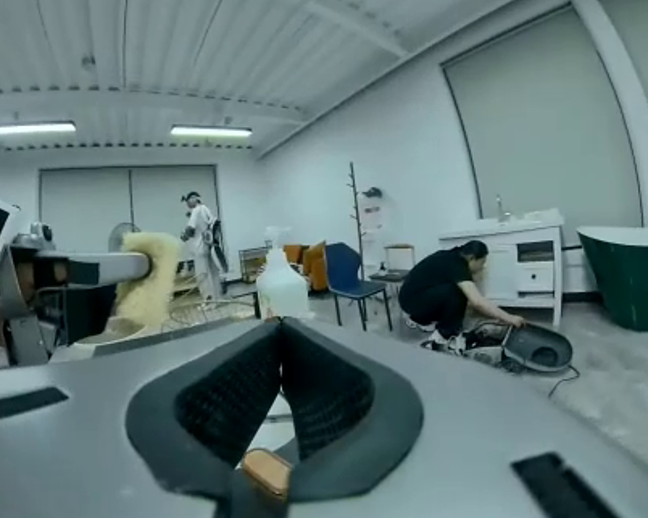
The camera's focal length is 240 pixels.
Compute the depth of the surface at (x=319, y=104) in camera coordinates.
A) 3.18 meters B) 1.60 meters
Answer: A
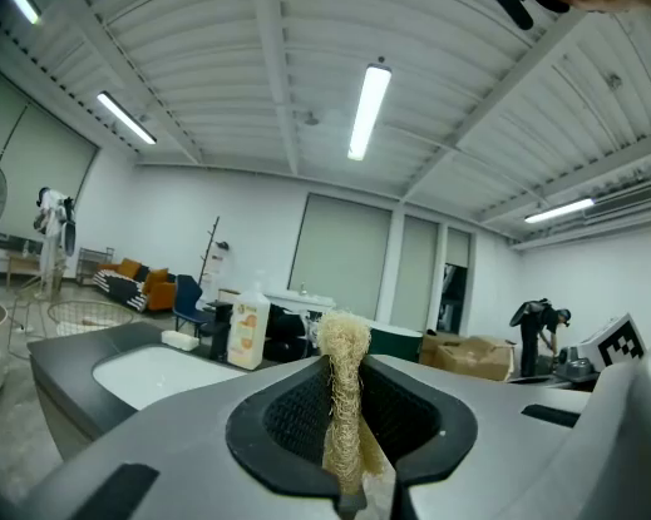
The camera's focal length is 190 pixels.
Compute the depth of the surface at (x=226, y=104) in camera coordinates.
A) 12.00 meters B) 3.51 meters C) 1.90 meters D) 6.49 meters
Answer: C
